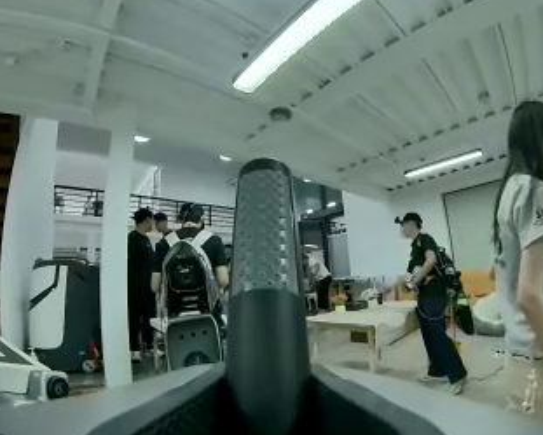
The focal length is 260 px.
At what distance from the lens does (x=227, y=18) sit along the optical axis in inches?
65.08

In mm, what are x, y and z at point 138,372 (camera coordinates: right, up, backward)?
(-1442, -1670, -2415)

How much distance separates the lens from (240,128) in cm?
312.5

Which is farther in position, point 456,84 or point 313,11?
point 456,84

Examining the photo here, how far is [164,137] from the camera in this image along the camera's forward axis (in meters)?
2.719

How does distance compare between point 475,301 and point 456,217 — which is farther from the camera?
point 456,217

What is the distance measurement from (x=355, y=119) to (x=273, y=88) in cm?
115.0

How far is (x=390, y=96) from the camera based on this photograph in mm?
2600

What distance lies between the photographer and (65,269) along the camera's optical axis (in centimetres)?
224.9

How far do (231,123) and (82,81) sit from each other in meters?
1.606

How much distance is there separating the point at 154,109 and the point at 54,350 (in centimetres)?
275.2

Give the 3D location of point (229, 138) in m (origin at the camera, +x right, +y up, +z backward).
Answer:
(-0.516, 0.976, -3.201)

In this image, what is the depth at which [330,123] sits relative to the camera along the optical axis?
3.100 meters

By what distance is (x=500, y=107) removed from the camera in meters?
2.583

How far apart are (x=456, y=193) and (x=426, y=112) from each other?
100.26 inches

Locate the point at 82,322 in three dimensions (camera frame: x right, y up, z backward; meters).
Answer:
(-1.949, -1.059, -2.263)

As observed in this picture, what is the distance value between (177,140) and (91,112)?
3.091 ft

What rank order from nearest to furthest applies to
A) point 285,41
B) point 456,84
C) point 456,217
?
point 285,41
point 456,84
point 456,217

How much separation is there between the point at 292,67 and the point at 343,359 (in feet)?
11.592

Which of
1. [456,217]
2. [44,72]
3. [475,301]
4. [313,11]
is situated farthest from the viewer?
[456,217]

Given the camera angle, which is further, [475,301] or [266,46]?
[475,301]

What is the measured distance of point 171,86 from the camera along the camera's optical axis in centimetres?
227.6

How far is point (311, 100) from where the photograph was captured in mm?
2528
